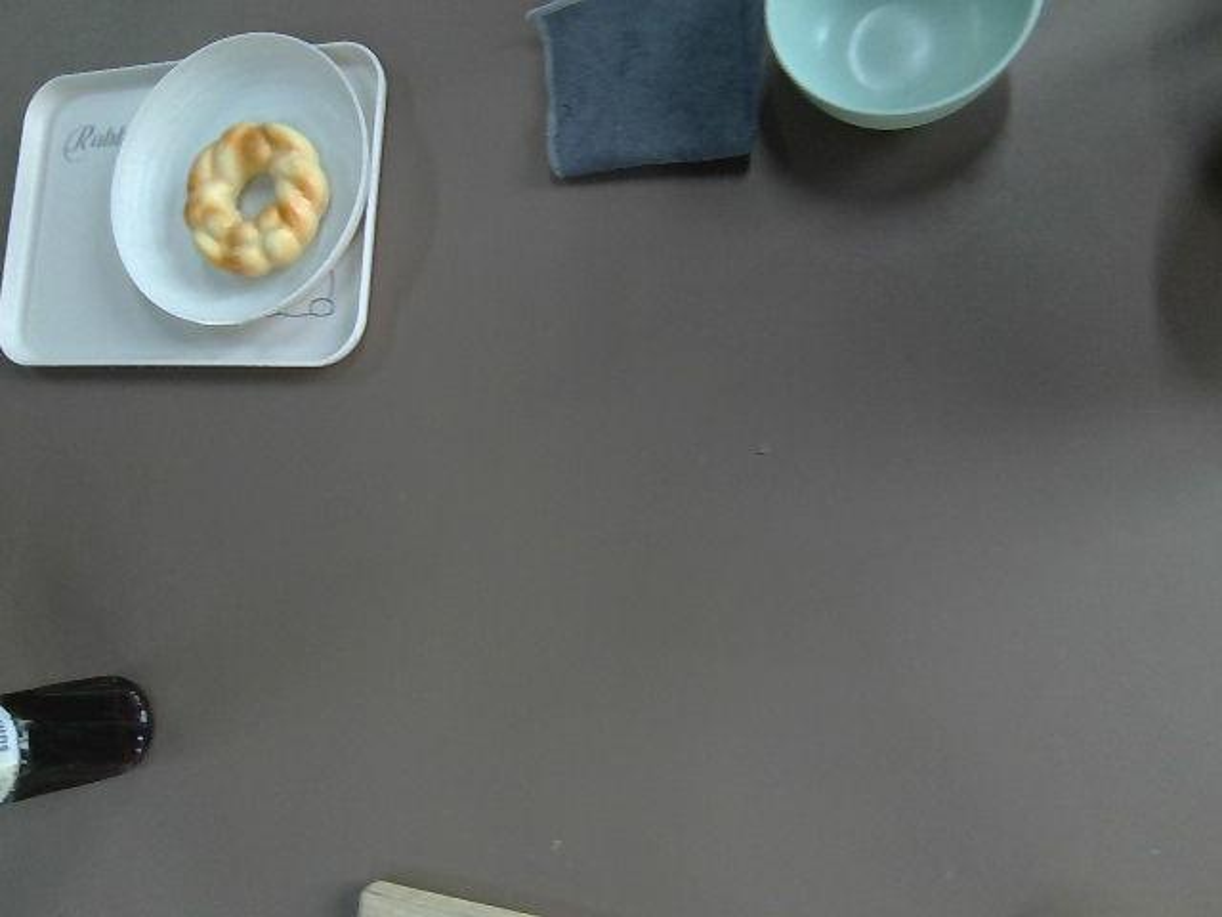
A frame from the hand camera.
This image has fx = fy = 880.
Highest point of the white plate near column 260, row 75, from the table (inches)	1.0
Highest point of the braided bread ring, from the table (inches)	1.3
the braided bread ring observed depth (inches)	22.1
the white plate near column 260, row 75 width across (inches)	7.8
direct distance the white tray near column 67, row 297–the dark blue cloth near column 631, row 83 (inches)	17.2
